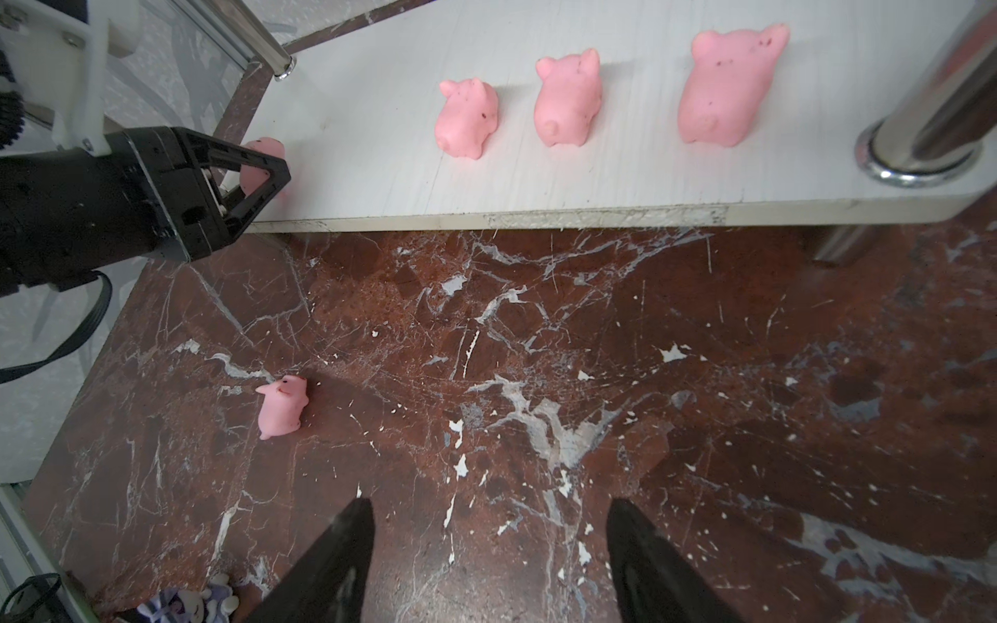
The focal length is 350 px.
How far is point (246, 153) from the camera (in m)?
0.243
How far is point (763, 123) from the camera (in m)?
0.150
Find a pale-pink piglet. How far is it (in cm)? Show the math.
Pixel: (285, 398)
Edge pixels: (279, 380), (286, 433)
Span in the image = √((286 - 279)² + (433 - 380)²) = 53 px
Actual span ≈ 4.0 cm
Distance from the camera = focal length × actual span / span in the image = 350 × 4.0 / 53 = 26.4 cm
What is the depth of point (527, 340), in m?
0.234
